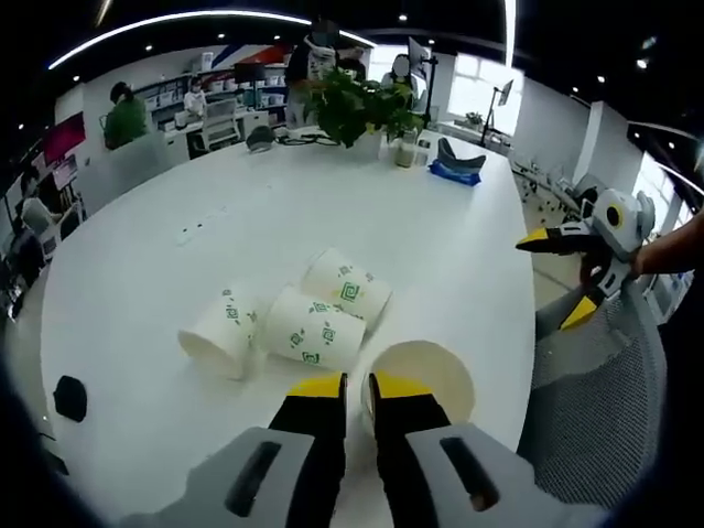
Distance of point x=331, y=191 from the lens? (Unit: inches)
20.2 in.
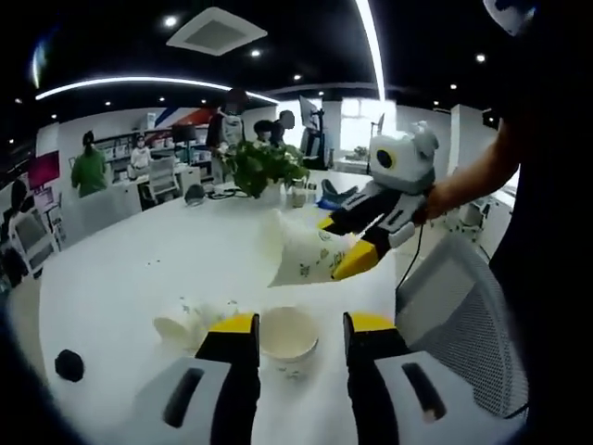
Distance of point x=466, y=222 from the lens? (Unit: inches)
103.2 in.
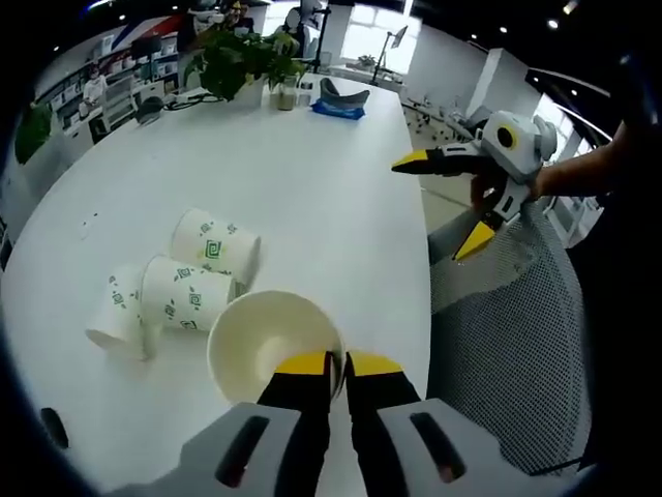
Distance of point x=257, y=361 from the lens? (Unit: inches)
4.5 in.
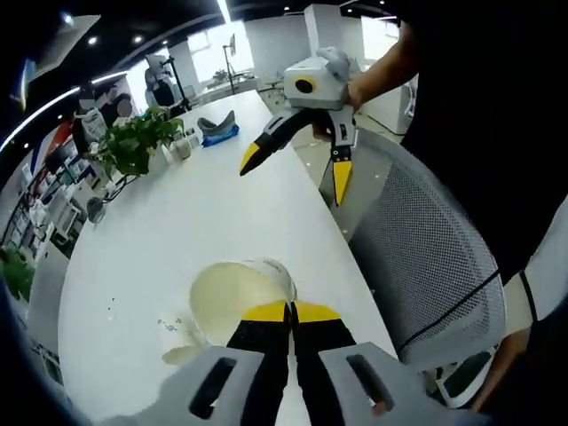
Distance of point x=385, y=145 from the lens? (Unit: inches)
11.0 in.
